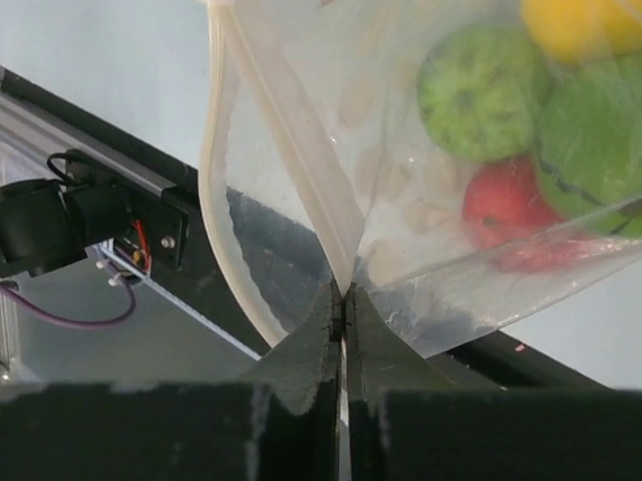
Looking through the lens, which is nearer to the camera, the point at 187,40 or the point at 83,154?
the point at 187,40

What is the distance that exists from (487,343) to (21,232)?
42.3cm

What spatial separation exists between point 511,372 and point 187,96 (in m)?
0.38

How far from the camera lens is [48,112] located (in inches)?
24.90

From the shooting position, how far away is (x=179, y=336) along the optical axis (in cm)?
61.0

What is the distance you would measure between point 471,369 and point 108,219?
39.5 centimetres

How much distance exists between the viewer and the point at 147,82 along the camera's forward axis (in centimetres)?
50.8

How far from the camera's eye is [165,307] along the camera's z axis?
606 millimetres

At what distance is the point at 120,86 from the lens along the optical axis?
0.53m

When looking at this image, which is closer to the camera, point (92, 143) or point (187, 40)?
point (187, 40)

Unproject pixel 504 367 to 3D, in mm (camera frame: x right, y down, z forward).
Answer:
(143, 98, 387)

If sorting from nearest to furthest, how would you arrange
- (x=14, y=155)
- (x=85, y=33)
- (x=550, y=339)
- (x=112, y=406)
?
1. (x=112, y=406)
2. (x=550, y=339)
3. (x=85, y=33)
4. (x=14, y=155)

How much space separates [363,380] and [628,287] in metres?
0.31

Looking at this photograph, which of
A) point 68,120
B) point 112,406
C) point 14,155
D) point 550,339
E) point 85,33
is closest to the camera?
point 112,406

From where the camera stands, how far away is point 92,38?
0.53 m

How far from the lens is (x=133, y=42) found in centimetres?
50.0

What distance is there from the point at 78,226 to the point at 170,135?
0.431 ft

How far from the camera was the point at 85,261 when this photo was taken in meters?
0.68

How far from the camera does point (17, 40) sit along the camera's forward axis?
0.61 meters

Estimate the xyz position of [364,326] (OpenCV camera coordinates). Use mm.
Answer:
(9, 18, 105)

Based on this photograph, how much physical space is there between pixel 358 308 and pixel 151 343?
58.8cm

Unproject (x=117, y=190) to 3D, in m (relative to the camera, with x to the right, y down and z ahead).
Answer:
(-0.224, -0.056, 0.562)

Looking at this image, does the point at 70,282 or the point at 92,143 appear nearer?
the point at 92,143
